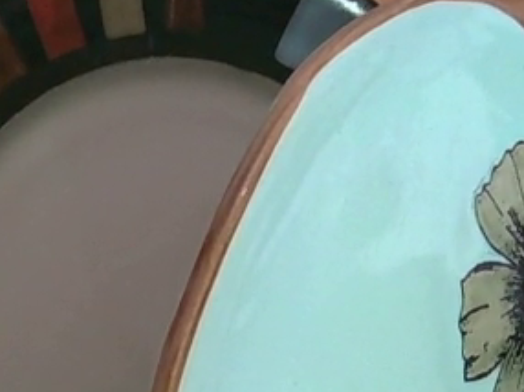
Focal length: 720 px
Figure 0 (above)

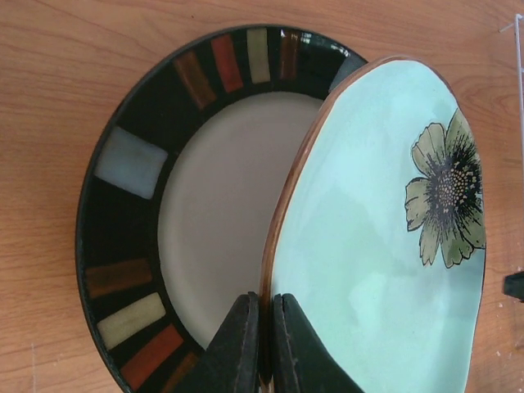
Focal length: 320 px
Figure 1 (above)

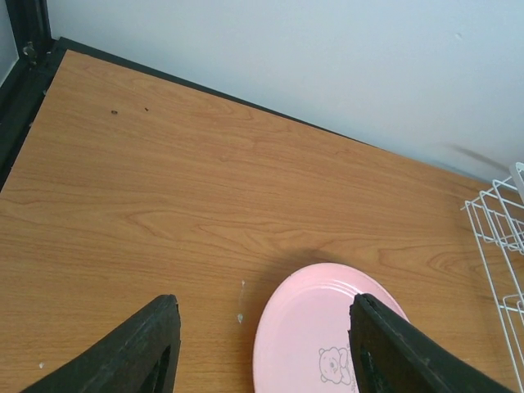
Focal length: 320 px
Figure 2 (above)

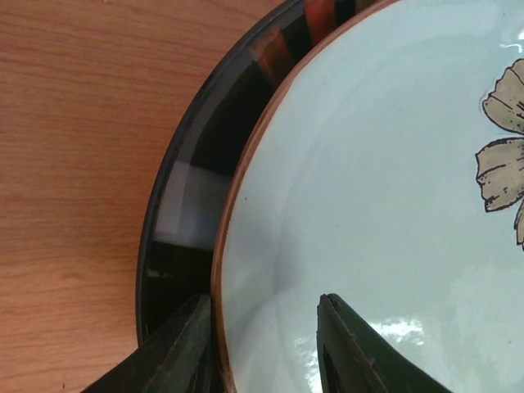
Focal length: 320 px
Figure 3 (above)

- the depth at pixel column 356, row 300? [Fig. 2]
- 8.9 centimeters.
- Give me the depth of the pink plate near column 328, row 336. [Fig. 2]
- 33.0 centimeters.
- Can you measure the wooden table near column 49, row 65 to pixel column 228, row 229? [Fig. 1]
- 12.0 centimeters.
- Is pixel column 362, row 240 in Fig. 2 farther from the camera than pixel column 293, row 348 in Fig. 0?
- Yes.
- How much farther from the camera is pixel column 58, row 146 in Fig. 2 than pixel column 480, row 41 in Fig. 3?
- 19.0 centimeters.
